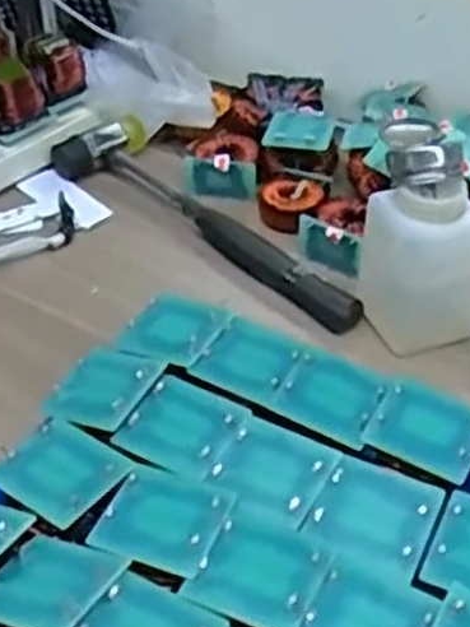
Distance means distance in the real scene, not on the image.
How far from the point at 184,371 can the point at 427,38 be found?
34.3 cm

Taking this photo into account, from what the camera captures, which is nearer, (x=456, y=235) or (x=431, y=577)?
(x=431, y=577)

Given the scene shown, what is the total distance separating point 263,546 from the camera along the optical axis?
0.38m

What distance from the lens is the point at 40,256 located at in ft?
2.01

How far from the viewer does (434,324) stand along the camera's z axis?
0.53 m

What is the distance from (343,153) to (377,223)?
0.14m

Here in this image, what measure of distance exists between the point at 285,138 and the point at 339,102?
0.355ft

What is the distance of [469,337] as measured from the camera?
0.55m

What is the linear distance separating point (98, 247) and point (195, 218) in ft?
0.22

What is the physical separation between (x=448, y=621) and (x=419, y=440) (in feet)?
0.31

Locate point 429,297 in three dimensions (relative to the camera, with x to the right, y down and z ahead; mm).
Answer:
(108, -9, 522)

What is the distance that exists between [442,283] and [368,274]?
4.9 cm

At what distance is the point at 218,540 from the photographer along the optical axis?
0.38m

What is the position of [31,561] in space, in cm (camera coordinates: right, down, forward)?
(-8.1, 9.7, 38.2)

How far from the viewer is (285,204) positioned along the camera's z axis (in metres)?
0.63

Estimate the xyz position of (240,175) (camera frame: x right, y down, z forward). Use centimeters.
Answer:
(0.4, -9.8, 66.0)

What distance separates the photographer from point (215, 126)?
0.70m

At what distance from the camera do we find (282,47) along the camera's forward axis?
745 millimetres

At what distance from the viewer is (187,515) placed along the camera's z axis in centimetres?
39.1
